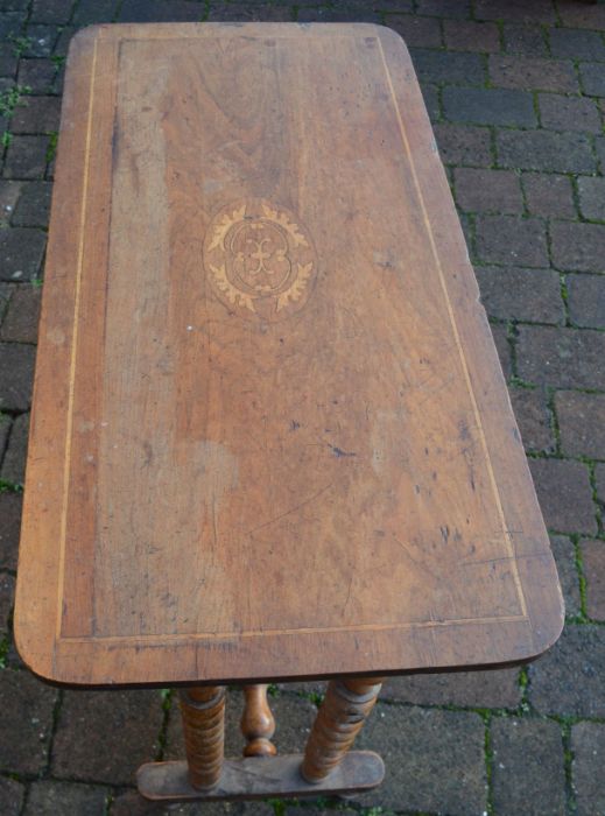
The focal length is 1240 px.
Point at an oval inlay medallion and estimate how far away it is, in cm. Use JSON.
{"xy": [259, 259], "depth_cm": 143.2}
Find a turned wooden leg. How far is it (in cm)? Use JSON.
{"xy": [337, 725], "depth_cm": 142.2}
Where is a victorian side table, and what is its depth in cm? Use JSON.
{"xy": [266, 402], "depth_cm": 131.5}
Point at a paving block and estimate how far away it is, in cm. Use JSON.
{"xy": [457, 689], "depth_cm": 175.9}
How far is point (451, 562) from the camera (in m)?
1.23
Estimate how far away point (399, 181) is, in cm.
150.6
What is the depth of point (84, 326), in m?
1.35
